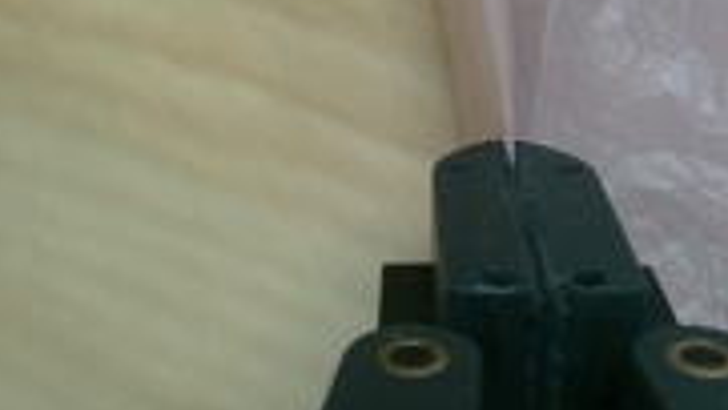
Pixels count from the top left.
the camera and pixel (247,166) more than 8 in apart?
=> no
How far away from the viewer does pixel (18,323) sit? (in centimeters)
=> Looks like 12.0 cm.
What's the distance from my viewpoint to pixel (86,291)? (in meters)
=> It's about 0.121 m away.
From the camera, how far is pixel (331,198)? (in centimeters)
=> Roughly 12.3 cm from the viewpoint.
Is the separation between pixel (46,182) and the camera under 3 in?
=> no
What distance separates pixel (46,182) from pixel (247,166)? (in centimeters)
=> My estimate is 2.9 cm.
